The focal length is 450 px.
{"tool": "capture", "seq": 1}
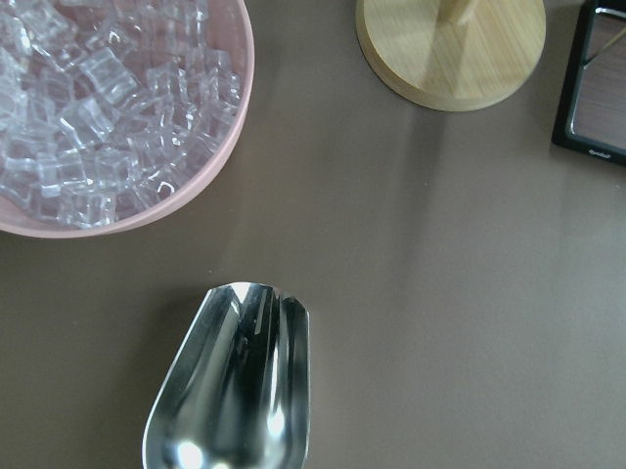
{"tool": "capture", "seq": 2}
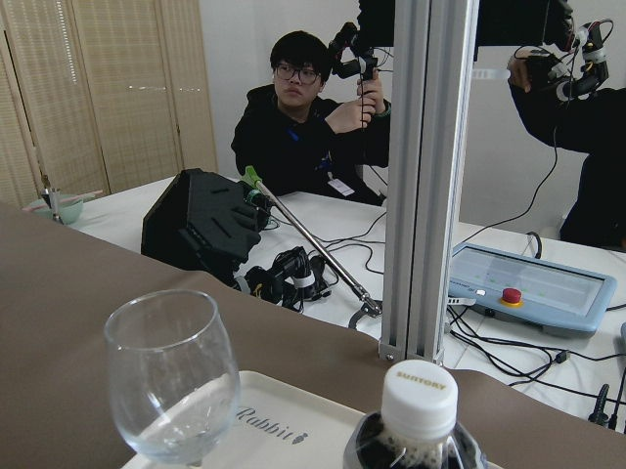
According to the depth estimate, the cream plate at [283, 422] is 17.3 inches from the camera.
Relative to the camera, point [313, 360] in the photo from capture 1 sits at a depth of 12.4 inches.
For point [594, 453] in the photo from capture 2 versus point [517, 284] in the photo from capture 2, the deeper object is point [517, 284] in the photo from capture 2.
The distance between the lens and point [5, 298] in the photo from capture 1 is 12.5 inches.
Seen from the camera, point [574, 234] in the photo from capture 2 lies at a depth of 48.7 inches.
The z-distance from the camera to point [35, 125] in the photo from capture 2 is 62.8 inches.
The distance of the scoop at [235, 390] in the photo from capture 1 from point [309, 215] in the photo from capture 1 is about 5.2 inches.
